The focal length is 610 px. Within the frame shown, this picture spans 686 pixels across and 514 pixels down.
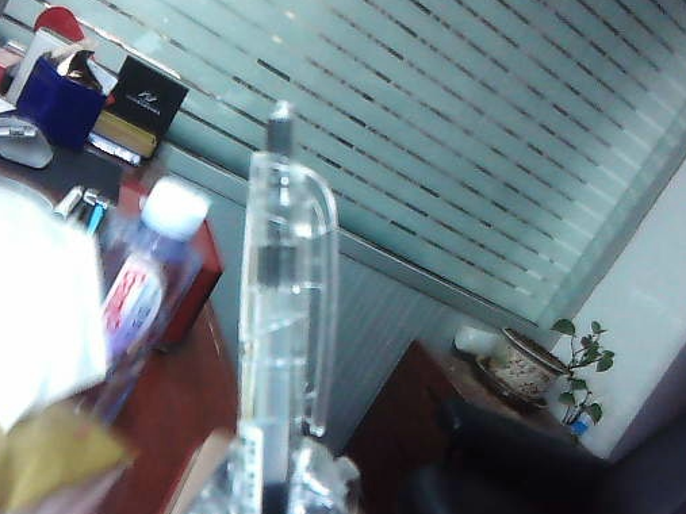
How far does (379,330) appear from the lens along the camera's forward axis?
1.690 meters

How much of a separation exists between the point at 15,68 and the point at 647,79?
5.074 ft

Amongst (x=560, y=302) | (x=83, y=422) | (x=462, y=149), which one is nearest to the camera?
(x=83, y=422)

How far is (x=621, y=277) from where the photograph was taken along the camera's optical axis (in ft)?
5.970

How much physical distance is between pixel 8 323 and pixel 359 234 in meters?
1.333

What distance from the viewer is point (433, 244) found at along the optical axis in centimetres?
166.8

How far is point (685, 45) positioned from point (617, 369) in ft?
2.938

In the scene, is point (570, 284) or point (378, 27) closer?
point (378, 27)

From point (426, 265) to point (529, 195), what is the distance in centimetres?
34.7

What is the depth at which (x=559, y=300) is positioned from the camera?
1883mm

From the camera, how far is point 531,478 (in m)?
1.371

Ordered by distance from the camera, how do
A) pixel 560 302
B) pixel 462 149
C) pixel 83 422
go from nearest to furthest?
pixel 83 422 < pixel 462 149 < pixel 560 302

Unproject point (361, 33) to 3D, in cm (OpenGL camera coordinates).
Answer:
(4.3, 51.1, -138.6)

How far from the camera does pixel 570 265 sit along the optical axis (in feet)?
6.083

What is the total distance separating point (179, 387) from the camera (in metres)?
0.528

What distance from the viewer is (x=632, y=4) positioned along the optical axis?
157.9 centimetres

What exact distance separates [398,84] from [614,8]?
0.608 m

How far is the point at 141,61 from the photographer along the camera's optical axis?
124.5cm

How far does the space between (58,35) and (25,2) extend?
112 mm

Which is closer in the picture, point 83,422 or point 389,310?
point 83,422

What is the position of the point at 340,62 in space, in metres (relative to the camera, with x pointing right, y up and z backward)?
(-0.006, 0.446, -1.396)

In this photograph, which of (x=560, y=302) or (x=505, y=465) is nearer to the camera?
(x=505, y=465)

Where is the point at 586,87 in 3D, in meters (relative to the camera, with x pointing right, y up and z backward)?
(0.645, 0.451, -1.641)
